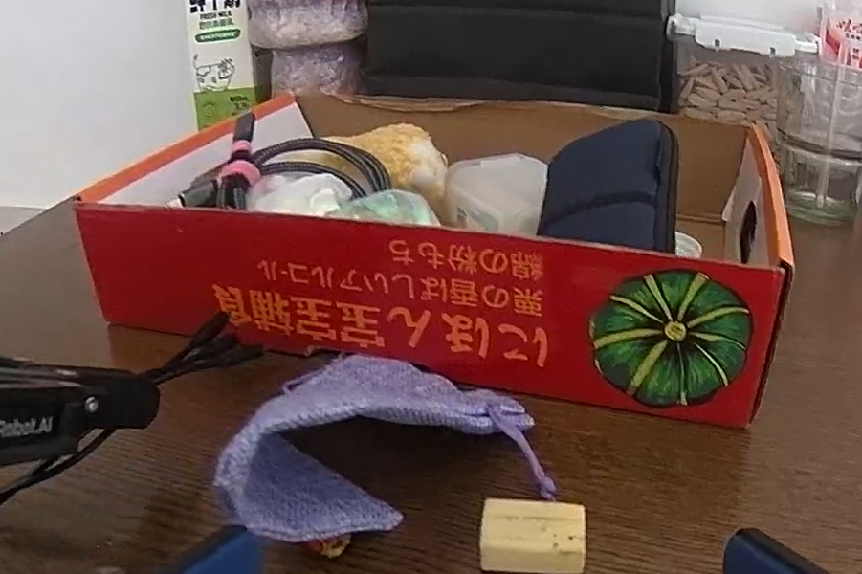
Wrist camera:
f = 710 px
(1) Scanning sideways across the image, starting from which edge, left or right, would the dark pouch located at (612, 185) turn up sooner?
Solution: right
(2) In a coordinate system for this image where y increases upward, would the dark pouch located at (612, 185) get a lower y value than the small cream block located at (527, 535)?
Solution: no
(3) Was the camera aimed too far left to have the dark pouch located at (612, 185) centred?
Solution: yes
